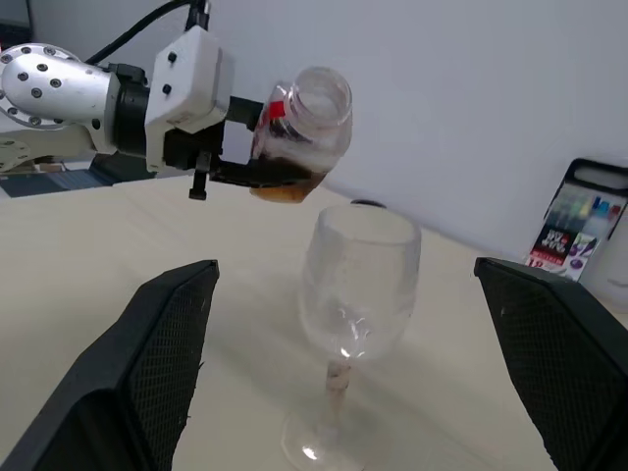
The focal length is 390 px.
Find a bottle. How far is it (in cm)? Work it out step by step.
Pixel: (306, 120)
Endpoints: (256, 126), (348, 143)
Apparent size = sqrt((348 - 256)^2 + (143 - 126)^2) = 94 px
Real size ≈ 6.2 cm
Depth = focal length * real size / apparent size = 390 * 6.2 / 94 = 25.7 cm
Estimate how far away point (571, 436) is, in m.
0.066
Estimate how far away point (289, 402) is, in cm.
31.3
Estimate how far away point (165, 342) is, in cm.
6.9
